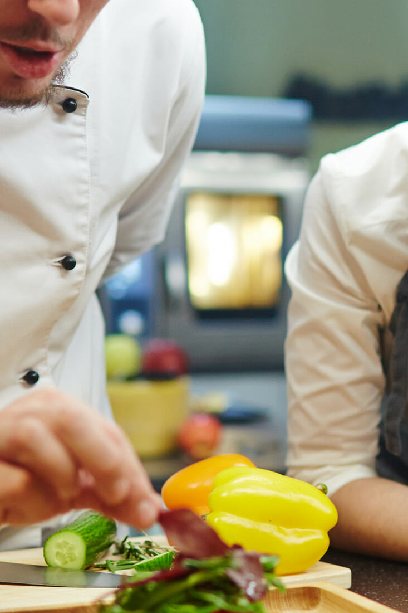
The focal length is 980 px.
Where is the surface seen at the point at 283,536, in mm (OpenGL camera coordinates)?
(88, -255, -1092)

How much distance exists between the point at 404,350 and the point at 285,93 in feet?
7.38

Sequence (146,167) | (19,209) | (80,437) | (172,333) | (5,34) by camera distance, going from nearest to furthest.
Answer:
1. (80,437)
2. (5,34)
3. (19,209)
4. (146,167)
5. (172,333)

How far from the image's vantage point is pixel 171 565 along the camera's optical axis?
105cm

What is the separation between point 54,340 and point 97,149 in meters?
0.25

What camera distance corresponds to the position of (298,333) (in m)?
1.40

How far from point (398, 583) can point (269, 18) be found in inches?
104

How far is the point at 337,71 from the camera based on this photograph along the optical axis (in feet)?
11.4

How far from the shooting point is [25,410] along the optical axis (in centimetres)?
68

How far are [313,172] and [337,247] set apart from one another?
6.84 ft

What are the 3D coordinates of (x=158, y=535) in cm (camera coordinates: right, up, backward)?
(-6, -30, -131)

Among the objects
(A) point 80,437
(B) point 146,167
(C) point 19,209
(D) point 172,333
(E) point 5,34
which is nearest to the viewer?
(A) point 80,437

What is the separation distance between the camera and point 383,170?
1.41 metres

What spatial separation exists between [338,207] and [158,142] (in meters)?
0.27

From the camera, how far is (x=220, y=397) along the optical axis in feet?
10.4

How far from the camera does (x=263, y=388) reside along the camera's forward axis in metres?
3.28

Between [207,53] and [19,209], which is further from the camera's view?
[207,53]

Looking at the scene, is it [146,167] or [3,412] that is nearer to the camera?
[3,412]

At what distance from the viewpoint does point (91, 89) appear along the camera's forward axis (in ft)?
4.12

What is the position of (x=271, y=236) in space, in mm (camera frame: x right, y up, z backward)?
(230, 239, -3339)

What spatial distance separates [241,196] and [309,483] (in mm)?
2065

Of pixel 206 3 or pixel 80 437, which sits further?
pixel 206 3

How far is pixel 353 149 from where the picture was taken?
146 centimetres
